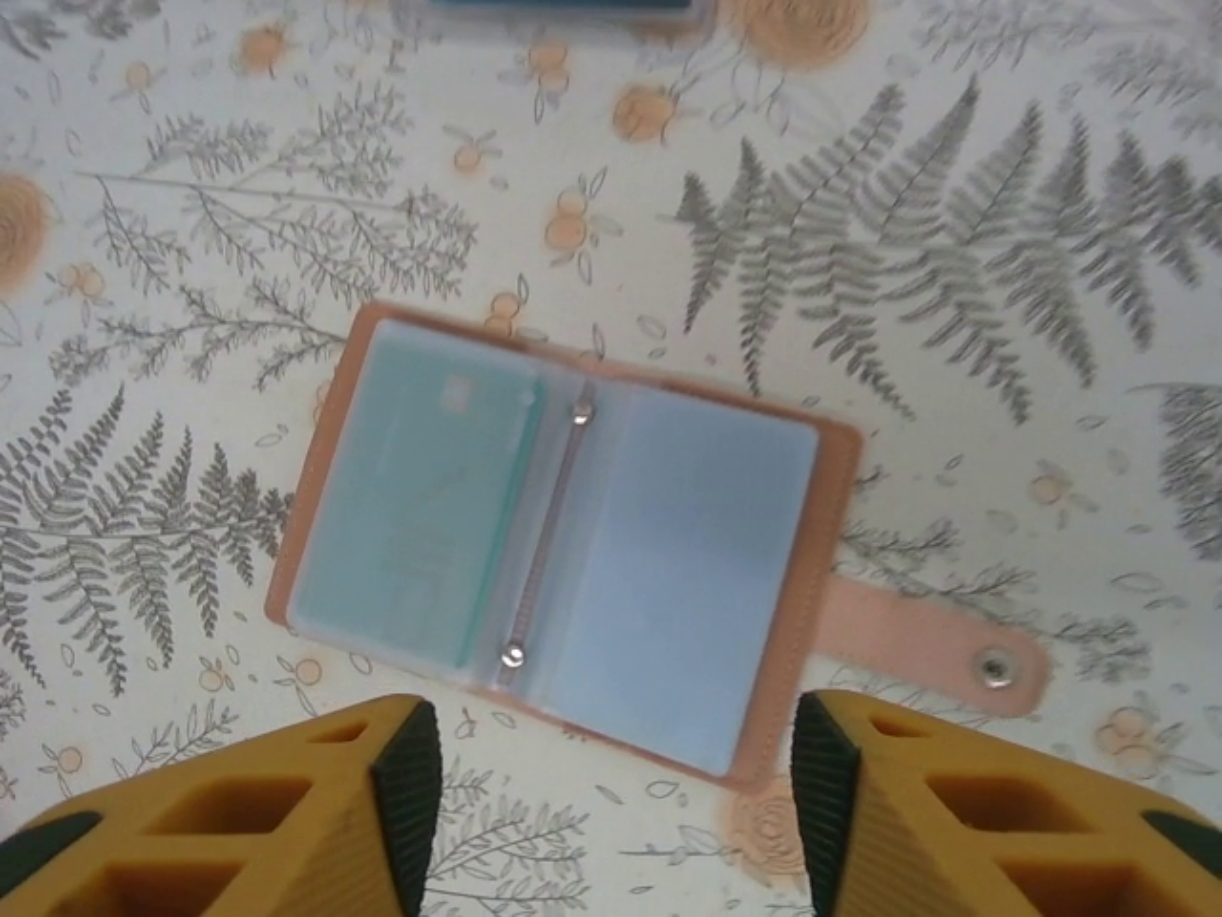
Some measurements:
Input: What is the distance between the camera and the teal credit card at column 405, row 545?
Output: 21.9 cm.
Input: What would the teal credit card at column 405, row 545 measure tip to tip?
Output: 9.2 cm.
